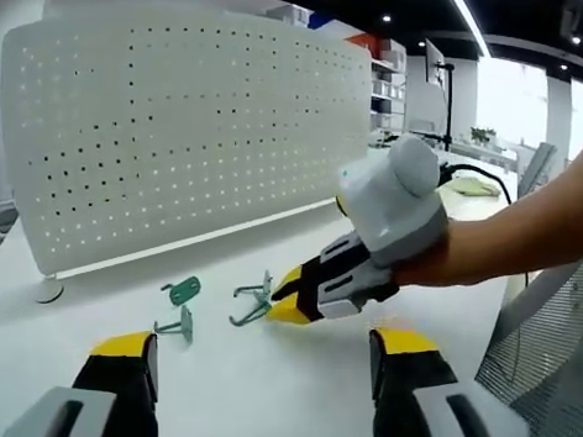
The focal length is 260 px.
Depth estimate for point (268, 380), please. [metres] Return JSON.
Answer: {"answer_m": 0.20}
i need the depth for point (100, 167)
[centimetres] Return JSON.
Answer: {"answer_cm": 27}
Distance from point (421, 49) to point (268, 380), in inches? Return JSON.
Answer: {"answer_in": 245}
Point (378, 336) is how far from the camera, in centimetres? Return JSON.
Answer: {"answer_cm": 10}
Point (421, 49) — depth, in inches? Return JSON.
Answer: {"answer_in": 167}
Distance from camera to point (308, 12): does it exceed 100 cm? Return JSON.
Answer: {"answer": true}
